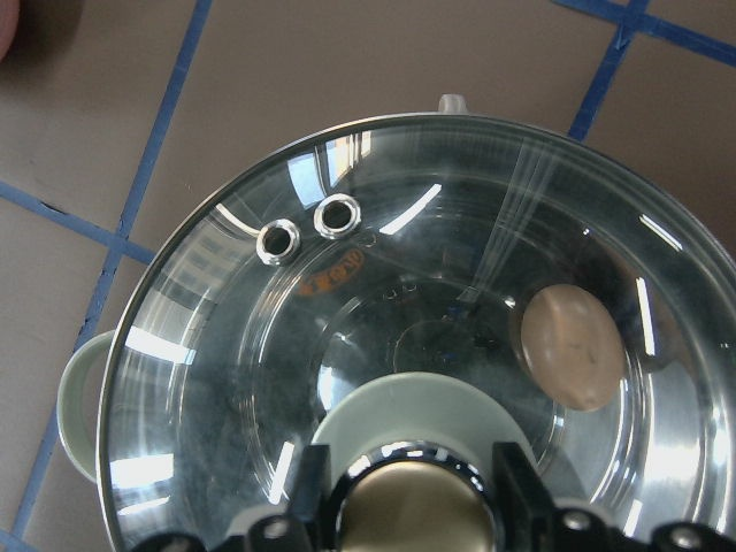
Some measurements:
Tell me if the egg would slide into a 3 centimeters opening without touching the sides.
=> No
